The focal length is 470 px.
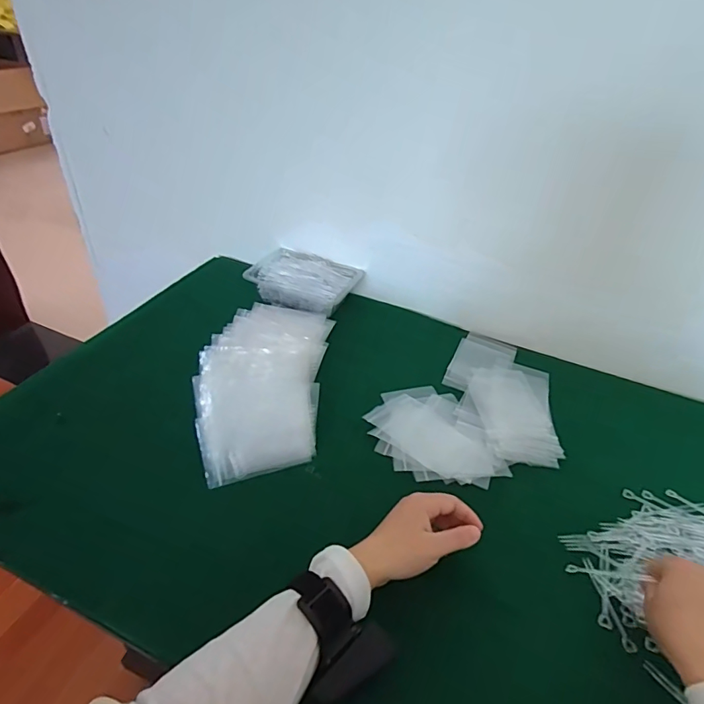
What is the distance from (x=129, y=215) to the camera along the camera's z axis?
1026mm

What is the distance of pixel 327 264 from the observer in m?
0.821

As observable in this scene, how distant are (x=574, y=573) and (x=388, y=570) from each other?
20.2 centimetres

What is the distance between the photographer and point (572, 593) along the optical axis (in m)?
0.463

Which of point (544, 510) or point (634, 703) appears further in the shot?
point (544, 510)

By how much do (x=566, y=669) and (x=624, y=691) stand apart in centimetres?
4.6

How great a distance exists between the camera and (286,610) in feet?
1.228

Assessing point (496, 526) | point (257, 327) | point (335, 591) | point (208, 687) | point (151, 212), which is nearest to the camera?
point (208, 687)

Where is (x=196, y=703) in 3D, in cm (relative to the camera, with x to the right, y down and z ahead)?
(-11.0, 24.9, 33.4)

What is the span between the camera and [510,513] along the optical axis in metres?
0.528

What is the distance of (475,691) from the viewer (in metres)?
0.426

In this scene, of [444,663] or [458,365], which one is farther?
[458,365]

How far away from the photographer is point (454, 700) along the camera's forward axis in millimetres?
425

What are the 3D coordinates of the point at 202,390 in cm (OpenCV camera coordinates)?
(-17.9, 4.6, 56.3)

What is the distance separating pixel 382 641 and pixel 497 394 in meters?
0.358

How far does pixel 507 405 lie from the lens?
2.128ft

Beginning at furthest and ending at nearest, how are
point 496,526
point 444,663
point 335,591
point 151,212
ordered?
point 151,212 → point 496,526 → point 444,663 → point 335,591

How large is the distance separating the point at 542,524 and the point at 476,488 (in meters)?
0.078

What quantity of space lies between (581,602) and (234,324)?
1.747 ft

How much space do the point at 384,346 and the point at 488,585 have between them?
37.0 cm

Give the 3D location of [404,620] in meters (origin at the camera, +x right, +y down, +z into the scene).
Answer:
(0.051, 0.260, 0.455)

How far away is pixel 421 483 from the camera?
1.797ft

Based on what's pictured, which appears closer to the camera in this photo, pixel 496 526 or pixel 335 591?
pixel 335 591
